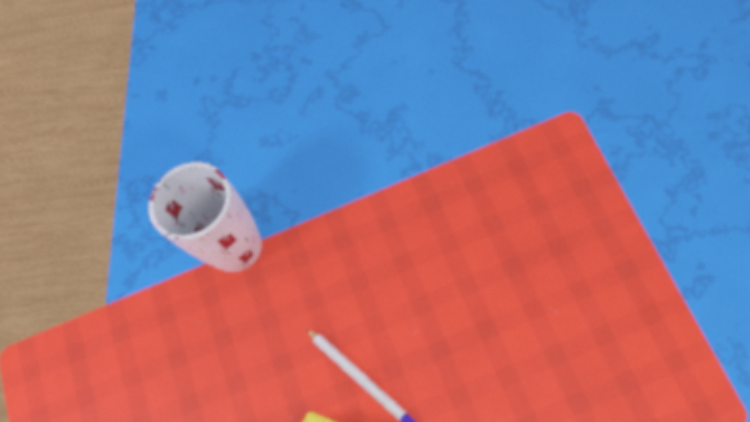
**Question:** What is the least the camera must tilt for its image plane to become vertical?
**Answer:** 63 deg

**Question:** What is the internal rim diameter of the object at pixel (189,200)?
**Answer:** 63 mm

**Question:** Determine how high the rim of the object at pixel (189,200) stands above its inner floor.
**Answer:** 103 mm

